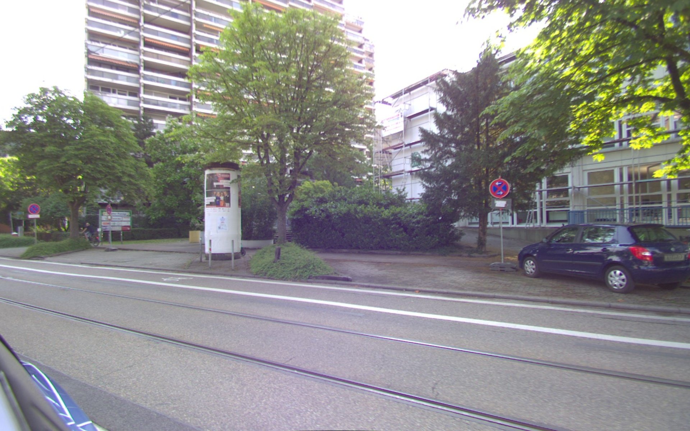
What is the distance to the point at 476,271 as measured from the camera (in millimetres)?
10327

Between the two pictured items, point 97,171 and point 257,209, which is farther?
point 97,171

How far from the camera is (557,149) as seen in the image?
41.8ft

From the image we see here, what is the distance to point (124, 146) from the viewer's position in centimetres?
2331

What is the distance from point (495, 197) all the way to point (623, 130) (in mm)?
4371

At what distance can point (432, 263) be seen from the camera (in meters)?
12.3

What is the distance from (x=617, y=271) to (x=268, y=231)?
17050 millimetres

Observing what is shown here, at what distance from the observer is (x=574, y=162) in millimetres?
13451

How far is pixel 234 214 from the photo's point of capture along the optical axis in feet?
48.7

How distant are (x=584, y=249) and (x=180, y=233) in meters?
35.0

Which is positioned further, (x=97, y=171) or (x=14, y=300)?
(x=97, y=171)

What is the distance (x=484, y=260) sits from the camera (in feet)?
41.4

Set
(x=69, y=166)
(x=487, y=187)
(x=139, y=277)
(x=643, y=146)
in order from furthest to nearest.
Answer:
(x=69, y=166)
(x=643, y=146)
(x=487, y=187)
(x=139, y=277)

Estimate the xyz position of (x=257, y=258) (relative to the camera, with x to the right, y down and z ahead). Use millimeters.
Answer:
(-3413, 1763, 14905)

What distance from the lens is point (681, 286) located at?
22.6 feet

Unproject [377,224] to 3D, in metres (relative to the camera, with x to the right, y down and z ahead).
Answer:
(1.80, 0.48, 16.87)

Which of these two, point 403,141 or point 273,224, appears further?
point 403,141

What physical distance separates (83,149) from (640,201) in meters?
30.0

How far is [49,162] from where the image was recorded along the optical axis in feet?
65.9

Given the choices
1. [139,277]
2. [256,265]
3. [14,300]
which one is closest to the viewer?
[14,300]

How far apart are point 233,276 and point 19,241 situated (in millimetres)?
28830

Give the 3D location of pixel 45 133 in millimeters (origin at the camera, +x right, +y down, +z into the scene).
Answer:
(-17057, -4535, 20768)

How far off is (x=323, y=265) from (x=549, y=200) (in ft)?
31.0
